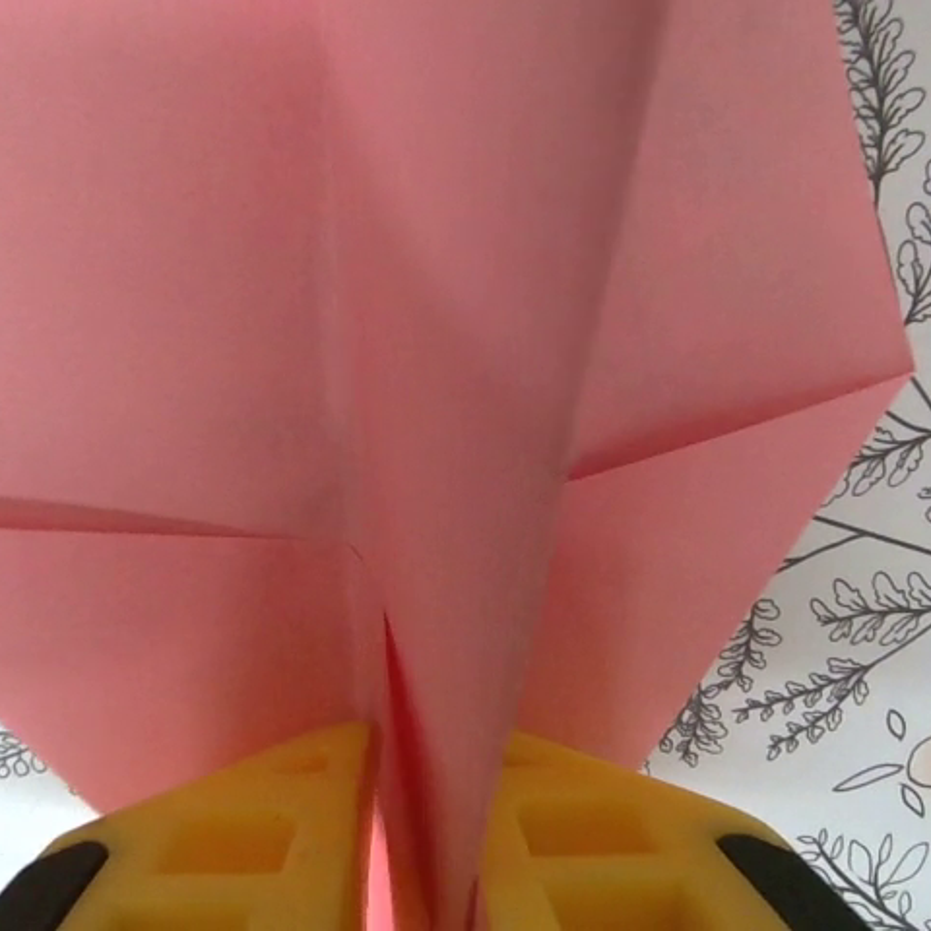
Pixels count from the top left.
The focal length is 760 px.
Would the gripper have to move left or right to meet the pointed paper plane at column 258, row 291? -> left
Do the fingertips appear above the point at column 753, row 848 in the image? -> yes
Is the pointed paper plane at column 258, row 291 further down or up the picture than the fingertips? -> up
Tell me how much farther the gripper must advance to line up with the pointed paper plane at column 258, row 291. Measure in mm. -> 8
